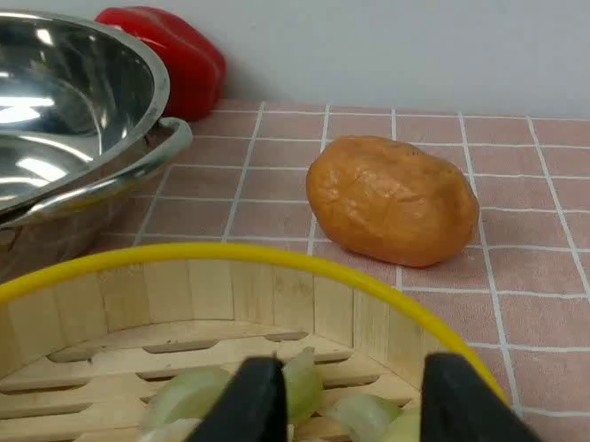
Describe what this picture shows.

A gripper's dark fingers reach over a yellow-rimmed basket with pale green pieces in it, on a tiled surface with a brown lumpy object, a shiny metal vessel and something red behind.

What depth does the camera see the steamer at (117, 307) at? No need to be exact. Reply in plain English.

Seen from the camera, the steamer at (117, 307) lies at a depth of 34 cm.

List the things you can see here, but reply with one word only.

basket

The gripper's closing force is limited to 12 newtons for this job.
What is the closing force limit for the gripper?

The closing force limit is 12 newtons.

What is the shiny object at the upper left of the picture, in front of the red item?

a metal bowl or pot

